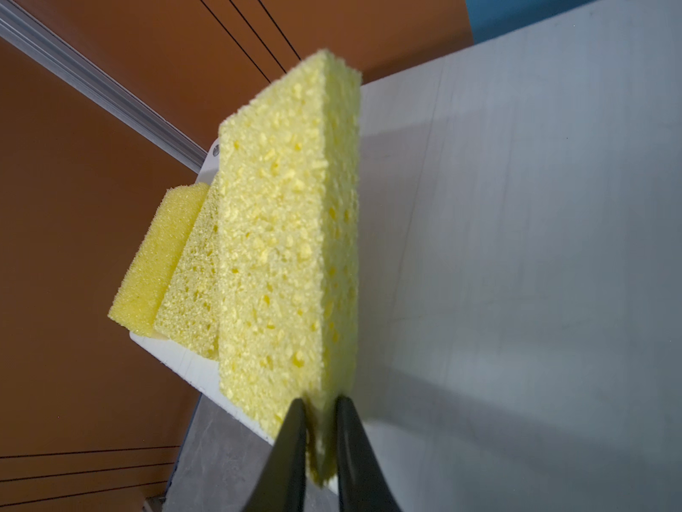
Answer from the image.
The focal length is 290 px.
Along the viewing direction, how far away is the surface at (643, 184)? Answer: 93 mm.
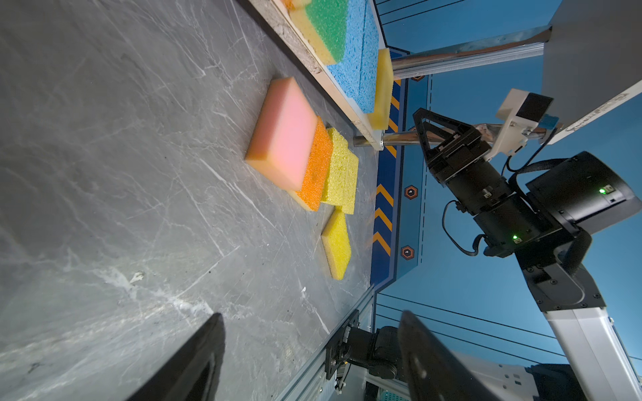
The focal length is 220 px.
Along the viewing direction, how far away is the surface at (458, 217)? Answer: 720 mm.
